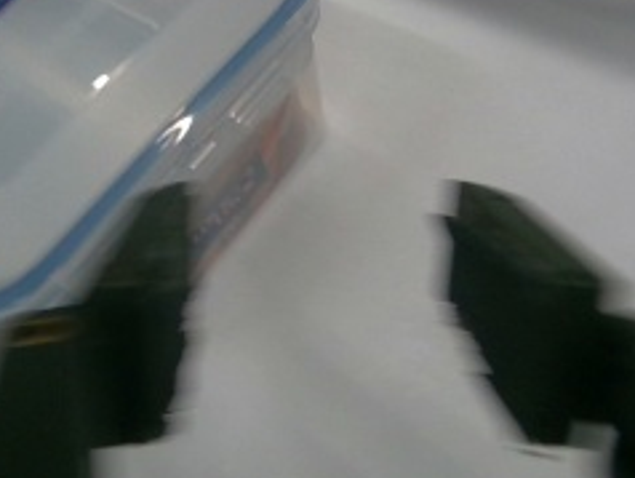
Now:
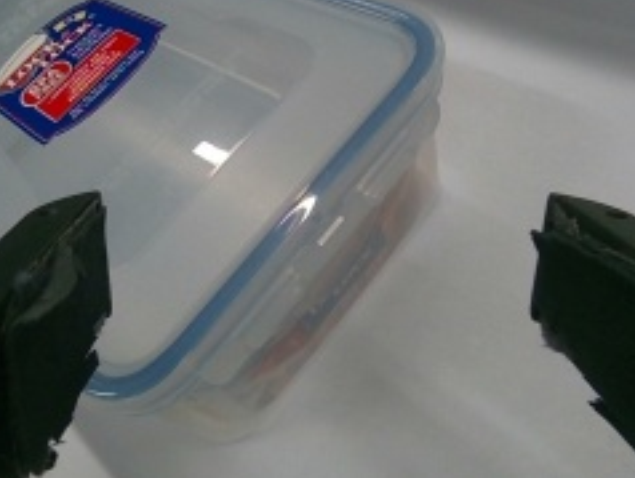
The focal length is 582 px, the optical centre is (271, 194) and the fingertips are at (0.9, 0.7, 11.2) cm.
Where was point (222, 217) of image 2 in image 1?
[97, 140]
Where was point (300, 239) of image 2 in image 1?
[171, 162]
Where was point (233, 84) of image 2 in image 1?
[113, 13]
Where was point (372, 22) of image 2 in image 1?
out of view
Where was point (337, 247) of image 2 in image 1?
[210, 172]
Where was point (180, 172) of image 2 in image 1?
[56, 98]
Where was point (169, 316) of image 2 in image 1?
[40, 235]
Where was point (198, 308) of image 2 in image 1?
[69, 226]
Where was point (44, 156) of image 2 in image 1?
out of view
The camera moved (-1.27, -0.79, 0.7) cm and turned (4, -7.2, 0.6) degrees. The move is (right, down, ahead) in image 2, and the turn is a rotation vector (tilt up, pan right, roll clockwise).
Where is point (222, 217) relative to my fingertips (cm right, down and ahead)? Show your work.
In image 1: (97, 140)
Lens distortion: small
Without the rotation = (97, 140) rotated by (-4, 7.2, -0.6) degrees = (174, 183)
Disparity in x = 174 - 222 = -48 px
Pixels from centre = 174 - 271 = -97 px
Depth = (focal length * move right - pixels from centre * move ahead) / disparity = (582 * (-1.27) - (-97) * 0.7) / (-48) = (-739.14 - (-67.9)) / (-48) = -671.24 / (-48) = 14.0 cm
Right of the camera = (x - centre x) * depth / focal length = (222 - 271) * 14.0 / 582 = -1.2 cm
Down from the camera = (y - centre y) * depth / focal length = (217 - 194) * 14.0 / 582 = 0.6 cm
From the fingertips = (right, down, depth) - fingertips = (-1.2, 0.6, 14.0) - (0.9, 0.7, 11.2) = (-2.1, -0.1, 2.8) cm
Between the fingers? no
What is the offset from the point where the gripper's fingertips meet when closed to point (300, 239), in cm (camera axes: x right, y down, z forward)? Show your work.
In image 1: (171, 162)
Lens distortion: small
Without the rotation = (171, 162) rotated by (-4, 7.2, -0.6) degrees = (245, 204)
Disparity in x = 245 - 300 = -55 px
Pixels from centre = 245 - 271 = -26 px
Depth = (focal length * move right - pixels from centre * move ahead) / disparity = (582 * (-1.27) - (-26) * 0.7) / (-55) = (-739.14 - (-18.2)) / (-55) = -720.94 / (-55) = 13.1 cm
Right of the camera = (x - centre x) * depth / focal length = (300 - 271) * 13.1 / 582 = 0.7 cm
Down from the camera = (y - centre y) * depth / focal length = (239 - 194) * 13.1 / 582 = 1.0 cm
From the fingertips = (right, down, depth) - fingertips = (0.7, 1.0, 13.1) - (0.9, 0.7, 11.2) = (-0.2, 0.3, 1.9) cm
Between the fingers? no
